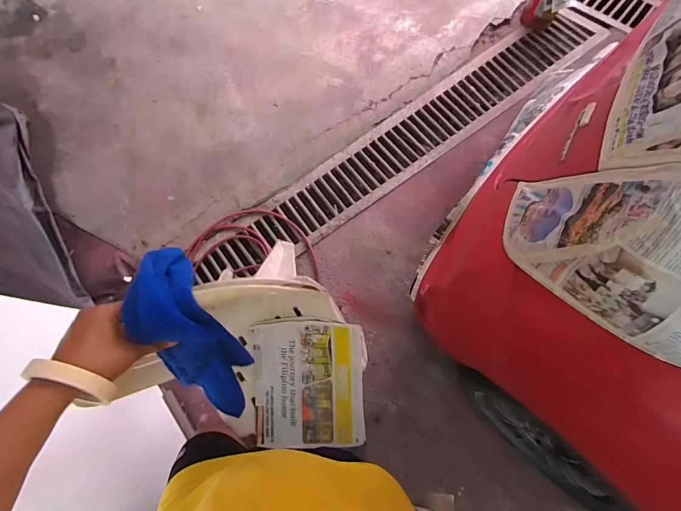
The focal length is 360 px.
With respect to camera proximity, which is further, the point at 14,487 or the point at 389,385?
the point at 389,385

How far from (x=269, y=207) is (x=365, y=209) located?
1.425 feet

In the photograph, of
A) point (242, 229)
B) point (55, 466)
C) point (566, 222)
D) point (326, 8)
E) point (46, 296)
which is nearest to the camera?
point (566, 222)

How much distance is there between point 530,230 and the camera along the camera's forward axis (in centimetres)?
62.7

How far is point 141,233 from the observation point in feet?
5.282

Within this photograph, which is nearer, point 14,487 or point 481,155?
point 14,487

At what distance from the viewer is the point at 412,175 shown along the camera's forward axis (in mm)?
1648

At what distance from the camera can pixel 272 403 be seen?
2.987 ft

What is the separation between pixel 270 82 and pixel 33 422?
5.697 feet

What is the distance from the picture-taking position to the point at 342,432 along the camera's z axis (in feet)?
2.973

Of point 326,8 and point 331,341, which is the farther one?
point 326,8

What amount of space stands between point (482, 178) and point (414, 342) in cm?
67.5

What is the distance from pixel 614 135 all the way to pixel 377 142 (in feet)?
4.078

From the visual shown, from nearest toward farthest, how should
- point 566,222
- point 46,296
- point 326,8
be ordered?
1. point 566,222
2. point 46,296
3. point 326,8

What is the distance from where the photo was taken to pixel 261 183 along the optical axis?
5.466ft

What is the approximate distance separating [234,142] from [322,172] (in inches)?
17.46

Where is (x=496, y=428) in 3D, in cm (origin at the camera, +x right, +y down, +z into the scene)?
(59.4, 65.9, 137.8)

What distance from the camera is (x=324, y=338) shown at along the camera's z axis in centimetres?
88.9

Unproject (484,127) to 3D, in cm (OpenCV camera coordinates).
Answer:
(67.8, -60.3, 169.9)

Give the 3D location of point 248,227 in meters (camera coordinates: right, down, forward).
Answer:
(-0.417, -0.125, 1.634)

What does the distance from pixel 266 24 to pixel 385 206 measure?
3.819ft

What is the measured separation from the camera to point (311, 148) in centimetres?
169.1

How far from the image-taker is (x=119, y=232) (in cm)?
160.1
